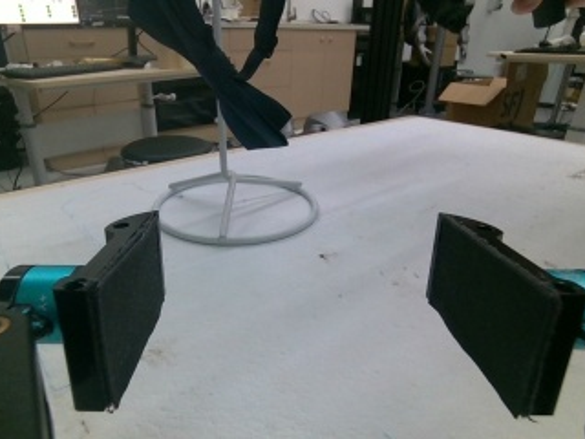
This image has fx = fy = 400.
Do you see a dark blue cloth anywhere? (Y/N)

Y

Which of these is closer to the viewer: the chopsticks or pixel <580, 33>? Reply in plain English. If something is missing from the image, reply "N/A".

N/A

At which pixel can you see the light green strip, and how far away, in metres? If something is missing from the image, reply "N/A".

N/A

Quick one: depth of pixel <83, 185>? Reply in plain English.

Estimated at 0.368 meters.

